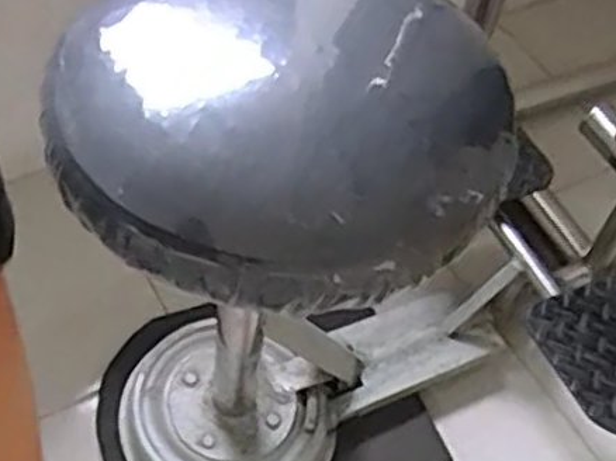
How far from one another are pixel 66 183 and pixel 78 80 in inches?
3.05

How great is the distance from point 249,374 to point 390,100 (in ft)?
1.548

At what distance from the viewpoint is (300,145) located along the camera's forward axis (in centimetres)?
56.3

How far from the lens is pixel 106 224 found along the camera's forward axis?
0.552 meters

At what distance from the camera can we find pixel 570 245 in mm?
1250

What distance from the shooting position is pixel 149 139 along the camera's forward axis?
1.823 feet

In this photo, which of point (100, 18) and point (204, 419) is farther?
point (204, 419)

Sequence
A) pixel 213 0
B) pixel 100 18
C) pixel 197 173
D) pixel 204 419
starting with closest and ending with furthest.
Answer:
pixel 197 173 → pixel 100 18 → pixel 213 0 → pixel 204 419

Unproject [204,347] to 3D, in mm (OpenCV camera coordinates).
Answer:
(-128, 145, 1062)

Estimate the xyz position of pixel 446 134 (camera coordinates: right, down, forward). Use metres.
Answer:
(0.095, -0.066, 0.607)

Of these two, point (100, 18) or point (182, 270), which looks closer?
point (182, 270)

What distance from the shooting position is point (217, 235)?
21.06 inches

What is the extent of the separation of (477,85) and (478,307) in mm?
515

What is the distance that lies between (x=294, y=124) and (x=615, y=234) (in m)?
0.704

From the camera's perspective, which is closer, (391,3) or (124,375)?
(391,3)

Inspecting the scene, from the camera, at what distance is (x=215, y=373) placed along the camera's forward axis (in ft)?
3.416

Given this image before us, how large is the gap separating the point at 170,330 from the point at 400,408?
304mm

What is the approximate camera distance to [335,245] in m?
0.548

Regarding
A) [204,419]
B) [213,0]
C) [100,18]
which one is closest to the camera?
[100,18]

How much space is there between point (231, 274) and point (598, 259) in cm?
76.8

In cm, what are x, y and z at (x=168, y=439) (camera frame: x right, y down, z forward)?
(-16.5, 24.6, 101.2)

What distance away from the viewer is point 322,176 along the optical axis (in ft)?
1.850

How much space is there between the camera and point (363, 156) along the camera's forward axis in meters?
0.573
